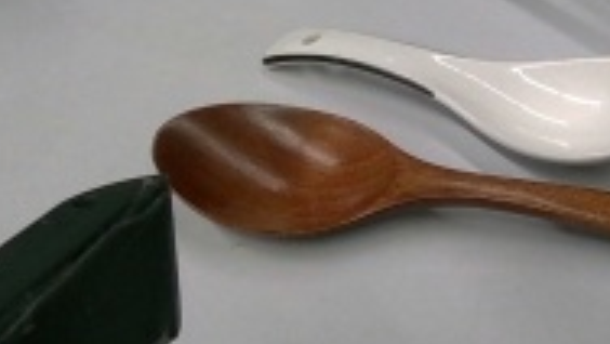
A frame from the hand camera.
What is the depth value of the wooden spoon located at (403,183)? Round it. about 17 centimetres
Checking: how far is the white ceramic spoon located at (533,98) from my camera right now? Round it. about 18 centimetres
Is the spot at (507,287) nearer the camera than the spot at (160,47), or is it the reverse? the spot at (507,287)
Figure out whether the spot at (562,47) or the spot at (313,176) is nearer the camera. the spot at (313,176)
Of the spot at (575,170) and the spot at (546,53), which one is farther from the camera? the spot at (546,53)
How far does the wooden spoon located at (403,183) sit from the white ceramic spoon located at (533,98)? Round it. about 4 centimetres
